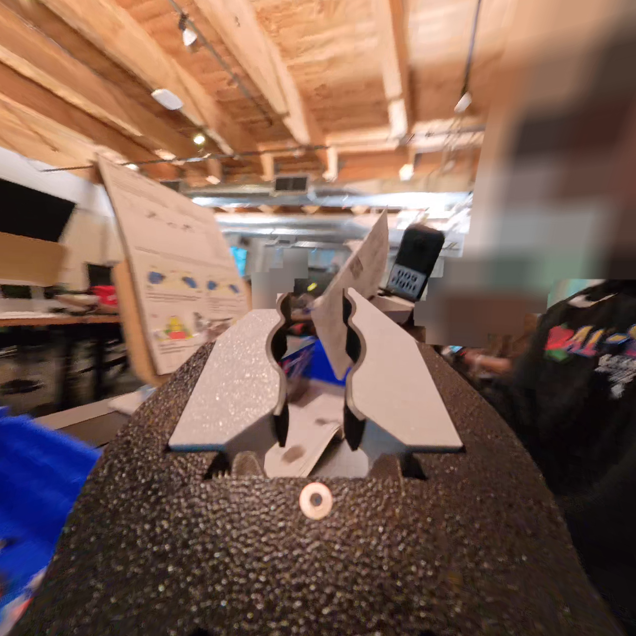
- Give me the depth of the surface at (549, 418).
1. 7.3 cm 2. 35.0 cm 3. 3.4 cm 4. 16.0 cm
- 2
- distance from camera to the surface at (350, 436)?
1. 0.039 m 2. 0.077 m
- 2
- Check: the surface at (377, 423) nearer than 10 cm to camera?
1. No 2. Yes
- 2
